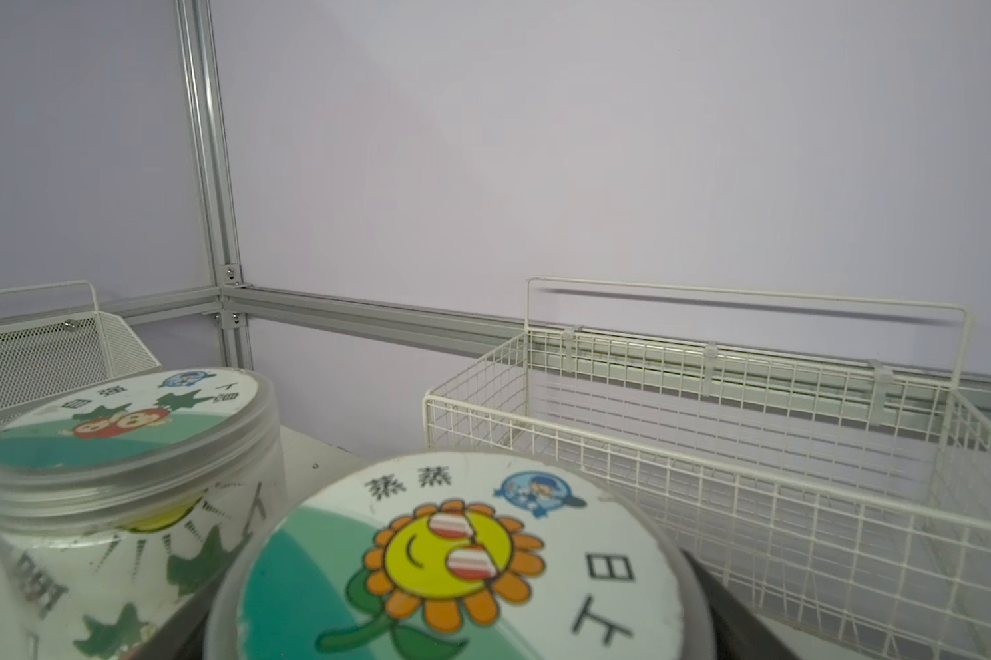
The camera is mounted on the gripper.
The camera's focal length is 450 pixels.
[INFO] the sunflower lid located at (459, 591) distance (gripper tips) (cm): 3.3
